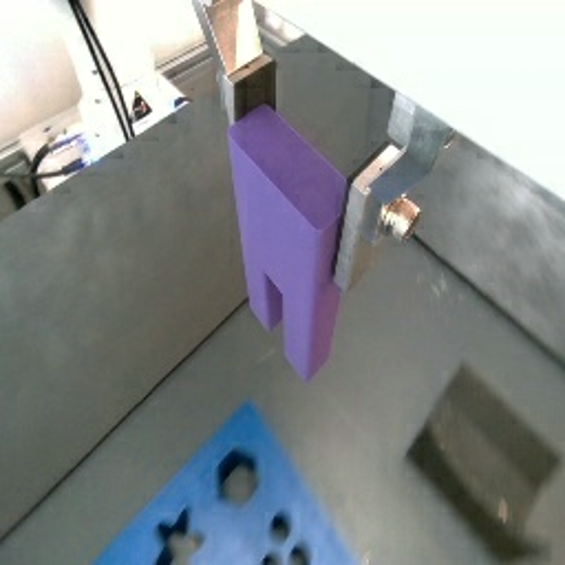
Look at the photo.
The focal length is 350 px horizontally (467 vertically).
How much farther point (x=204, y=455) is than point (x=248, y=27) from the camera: twenty-one centimetres.
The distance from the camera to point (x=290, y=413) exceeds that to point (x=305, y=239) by twenty-nine centimetres.
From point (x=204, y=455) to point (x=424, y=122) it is thirty-two centimetres.
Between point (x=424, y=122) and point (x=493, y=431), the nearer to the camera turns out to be point (x=424, y=122).
